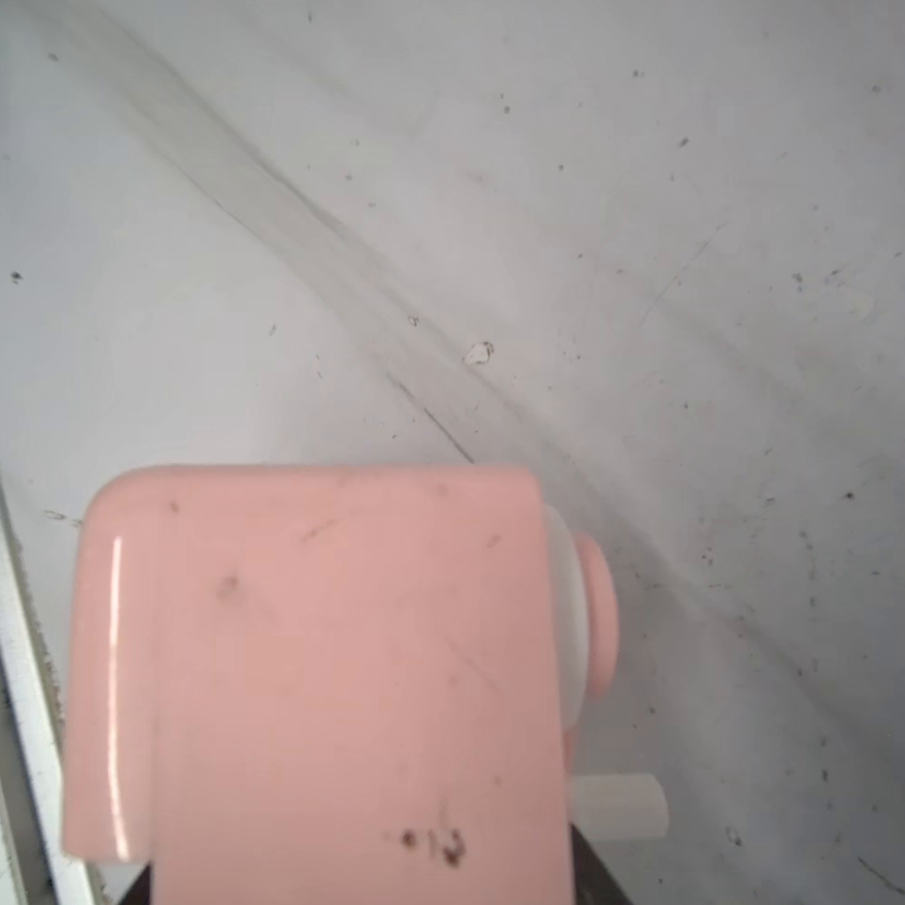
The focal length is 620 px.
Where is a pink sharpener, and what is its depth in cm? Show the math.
Position in the image: (322, 645)
Edge pixels: (63, 765), (567, 765)
Size in pixels = 567 - 63 = 504 px
Physical size: about 6.4 cm
Depth = focal length * physical size / size in pixels = 620 * 6.4 / 504 = 7.9 cm
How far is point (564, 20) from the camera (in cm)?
18.2
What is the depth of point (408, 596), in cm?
8.1
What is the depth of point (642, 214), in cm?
16.8
